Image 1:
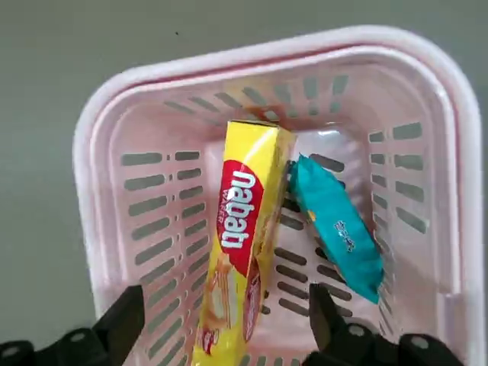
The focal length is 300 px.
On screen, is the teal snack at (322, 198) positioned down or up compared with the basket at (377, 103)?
down

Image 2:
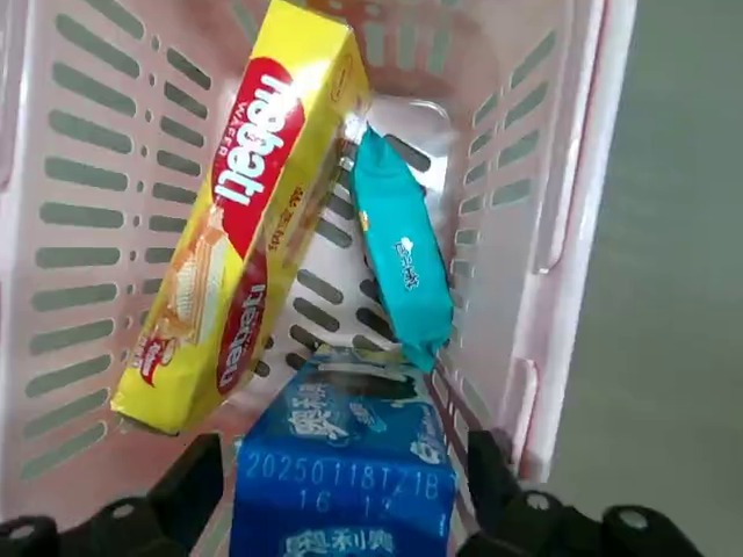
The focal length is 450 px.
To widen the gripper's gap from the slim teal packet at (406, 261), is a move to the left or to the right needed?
left

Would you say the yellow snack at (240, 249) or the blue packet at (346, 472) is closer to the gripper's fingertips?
blue packet

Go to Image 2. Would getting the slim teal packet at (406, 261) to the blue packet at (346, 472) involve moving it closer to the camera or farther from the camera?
closer

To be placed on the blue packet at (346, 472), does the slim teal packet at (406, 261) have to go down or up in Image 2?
down

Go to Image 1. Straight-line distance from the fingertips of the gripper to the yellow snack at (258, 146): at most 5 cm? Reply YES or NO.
NO

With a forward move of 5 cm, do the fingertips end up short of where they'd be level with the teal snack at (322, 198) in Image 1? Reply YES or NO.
YES

